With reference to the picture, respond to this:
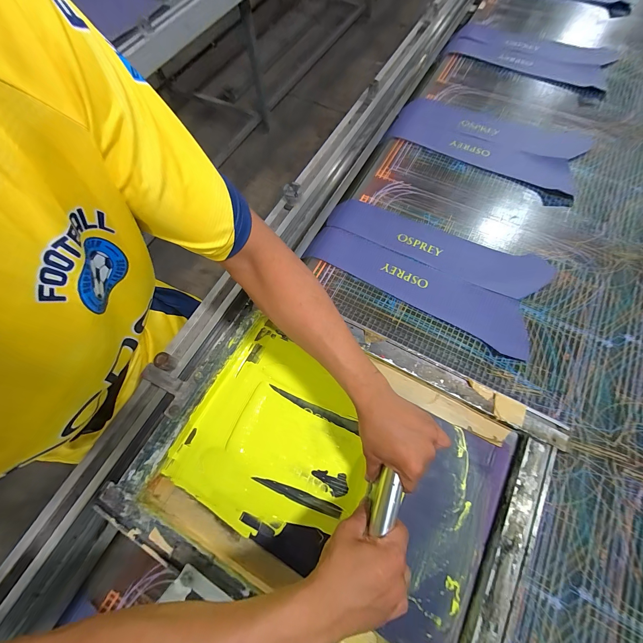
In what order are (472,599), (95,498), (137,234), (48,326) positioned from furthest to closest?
(95,498) → (472,599) → (137,234) → (48,326)

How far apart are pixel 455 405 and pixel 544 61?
3.338 ft

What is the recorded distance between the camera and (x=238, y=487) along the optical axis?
42.6cm

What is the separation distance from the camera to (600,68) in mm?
772

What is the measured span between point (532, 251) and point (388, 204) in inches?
11.90

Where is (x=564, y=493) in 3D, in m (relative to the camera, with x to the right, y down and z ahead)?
(0.350, 0.249, 0.408)

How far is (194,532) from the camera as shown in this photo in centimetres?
40.5

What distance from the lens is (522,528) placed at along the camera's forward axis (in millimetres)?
373

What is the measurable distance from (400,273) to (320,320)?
301mm

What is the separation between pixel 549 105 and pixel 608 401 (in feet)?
2.451

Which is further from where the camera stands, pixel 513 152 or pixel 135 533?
pixel 513 152

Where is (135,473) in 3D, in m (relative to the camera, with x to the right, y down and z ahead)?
(-0.275, 0.224, 0.418)

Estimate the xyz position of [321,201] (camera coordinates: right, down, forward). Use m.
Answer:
(0.000, -0.273, 0.647)

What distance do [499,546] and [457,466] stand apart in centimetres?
9.7

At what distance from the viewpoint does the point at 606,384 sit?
0.463 m

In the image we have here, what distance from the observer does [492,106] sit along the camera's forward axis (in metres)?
0.748

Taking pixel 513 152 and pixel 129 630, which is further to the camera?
pixel 513 152

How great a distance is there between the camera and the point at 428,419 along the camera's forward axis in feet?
1.115

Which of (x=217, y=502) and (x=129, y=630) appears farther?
(x=217, y=502)

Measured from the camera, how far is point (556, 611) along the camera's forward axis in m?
0.360

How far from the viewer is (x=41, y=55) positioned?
0.138 metres

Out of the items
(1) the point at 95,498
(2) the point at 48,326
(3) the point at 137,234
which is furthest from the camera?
(1) the point at 95,498

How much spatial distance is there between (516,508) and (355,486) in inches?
8.47
